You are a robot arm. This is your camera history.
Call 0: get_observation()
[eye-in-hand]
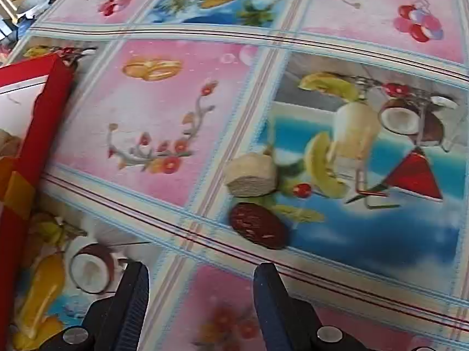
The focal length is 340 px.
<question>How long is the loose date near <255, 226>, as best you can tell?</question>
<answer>Approximately 1.2 inches</answer>
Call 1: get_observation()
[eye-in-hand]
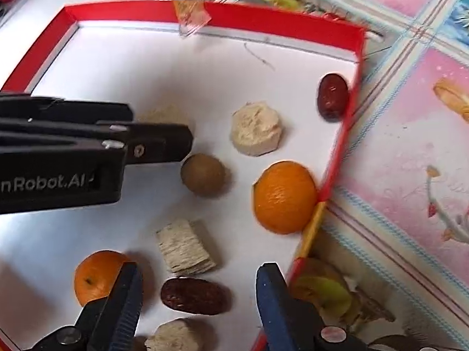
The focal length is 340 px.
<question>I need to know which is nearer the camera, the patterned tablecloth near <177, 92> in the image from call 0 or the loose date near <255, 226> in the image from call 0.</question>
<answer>The loose date</answer>
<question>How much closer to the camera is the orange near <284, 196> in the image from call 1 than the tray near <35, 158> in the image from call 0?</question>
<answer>3.3 inches</answer>
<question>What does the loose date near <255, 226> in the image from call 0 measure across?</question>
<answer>Approximately 0.7 inches</answer>
